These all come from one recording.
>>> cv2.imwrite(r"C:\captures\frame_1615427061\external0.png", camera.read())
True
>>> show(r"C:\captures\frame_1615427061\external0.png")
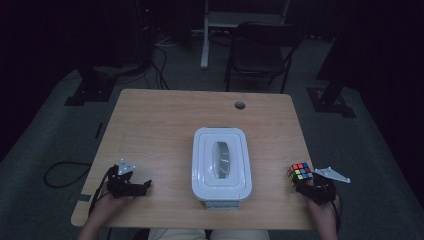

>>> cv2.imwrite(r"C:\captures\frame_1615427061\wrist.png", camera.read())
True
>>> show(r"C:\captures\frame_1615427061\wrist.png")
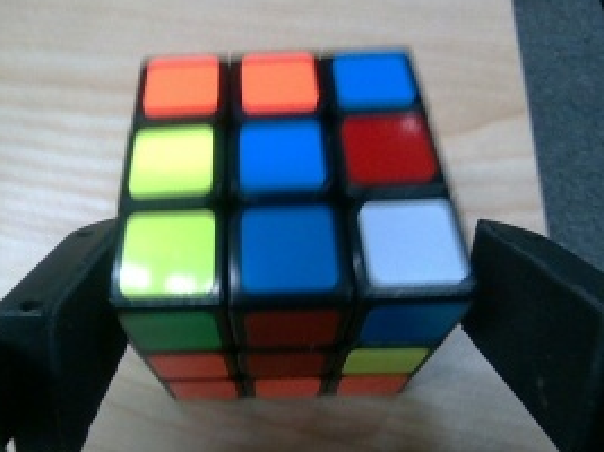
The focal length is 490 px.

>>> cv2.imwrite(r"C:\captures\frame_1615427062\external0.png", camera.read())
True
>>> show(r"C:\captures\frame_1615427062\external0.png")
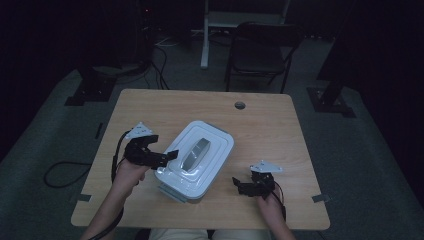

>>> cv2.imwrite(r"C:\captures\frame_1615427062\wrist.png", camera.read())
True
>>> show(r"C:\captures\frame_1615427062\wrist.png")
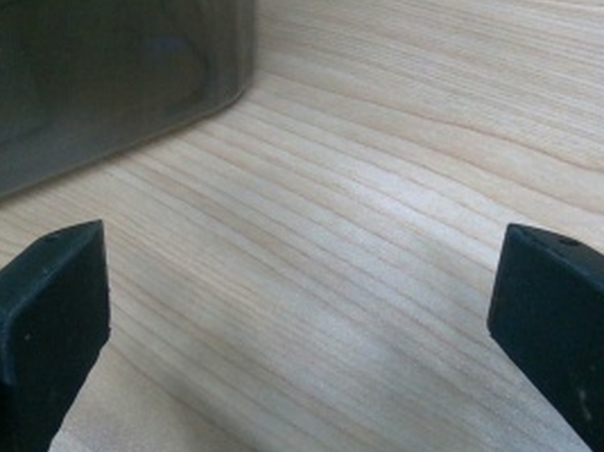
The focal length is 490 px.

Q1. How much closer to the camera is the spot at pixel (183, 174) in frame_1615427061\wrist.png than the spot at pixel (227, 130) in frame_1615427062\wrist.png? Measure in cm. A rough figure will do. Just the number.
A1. 9

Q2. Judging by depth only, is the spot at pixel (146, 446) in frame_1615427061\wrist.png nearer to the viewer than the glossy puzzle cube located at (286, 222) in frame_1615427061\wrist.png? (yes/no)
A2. No

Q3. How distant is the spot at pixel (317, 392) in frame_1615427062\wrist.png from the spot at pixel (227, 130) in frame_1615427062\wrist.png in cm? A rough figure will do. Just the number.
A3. 9

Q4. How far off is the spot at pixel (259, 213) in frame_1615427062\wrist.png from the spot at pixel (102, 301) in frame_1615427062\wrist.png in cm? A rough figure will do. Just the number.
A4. 6

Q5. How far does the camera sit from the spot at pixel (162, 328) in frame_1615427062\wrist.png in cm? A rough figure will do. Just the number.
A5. 12

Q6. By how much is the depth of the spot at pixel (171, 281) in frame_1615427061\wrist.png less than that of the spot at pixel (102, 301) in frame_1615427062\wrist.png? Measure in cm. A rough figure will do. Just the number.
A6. 2

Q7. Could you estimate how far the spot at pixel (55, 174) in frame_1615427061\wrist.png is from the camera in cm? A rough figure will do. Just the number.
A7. 15

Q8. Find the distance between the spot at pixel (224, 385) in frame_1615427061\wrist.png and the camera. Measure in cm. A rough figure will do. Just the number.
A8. 11

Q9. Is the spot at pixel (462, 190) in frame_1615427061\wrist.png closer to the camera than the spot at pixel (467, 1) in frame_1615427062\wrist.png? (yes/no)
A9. Yes

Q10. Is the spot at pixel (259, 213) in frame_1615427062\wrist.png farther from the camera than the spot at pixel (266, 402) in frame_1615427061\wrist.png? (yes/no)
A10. Yes

